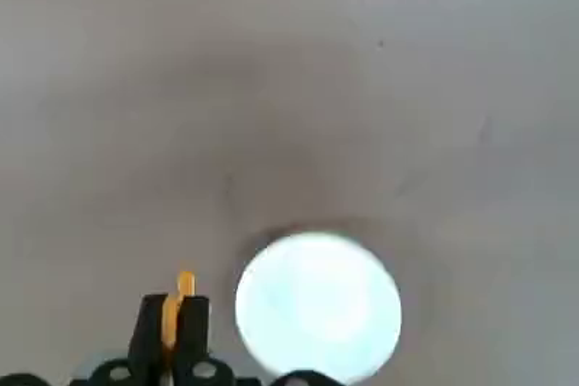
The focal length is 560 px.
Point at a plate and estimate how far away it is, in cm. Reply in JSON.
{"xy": [317, 305], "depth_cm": 44.5}
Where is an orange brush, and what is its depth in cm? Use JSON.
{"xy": [176, 299], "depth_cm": 14.7}
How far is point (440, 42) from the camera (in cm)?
40.2
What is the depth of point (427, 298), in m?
0.440
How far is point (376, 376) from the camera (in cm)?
46.1
